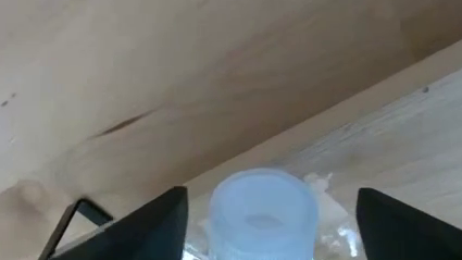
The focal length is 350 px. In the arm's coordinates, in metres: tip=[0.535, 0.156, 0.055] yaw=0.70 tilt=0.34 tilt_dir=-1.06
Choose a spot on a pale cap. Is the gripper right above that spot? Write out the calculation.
Pale cap: at (261, 244)
Going straight down, the gripper lands at: (276, 200)
Offset right in the image ≈ -0.004 m
Offset up in the image ≈ -0.002 m
Image right, in the arm's axes = (cos(yaw), sin(yaw)) = (cos(0.70), sin(0.70)) = (0.765, 0.644)
Image up, in the arm's axes = (-sin(yaw), cos(yaw)) = (-0.644, 0.765)
Move = offset right × image right + offset up × image up = -0.004 × (0.765, 0.644) + (-0.002) × (-0.644, 0.765) = (-0.002, -0.004) m
New position = tip + move = (0.535, 0.156) + (-0.002, -0.004) = (0.533, 0.152) m
Distance to move = √((-0.002)² + (-0.004)²) = 0.004 m
Lined up (within 0.02 m)? 0.004 < 0.02, so yes
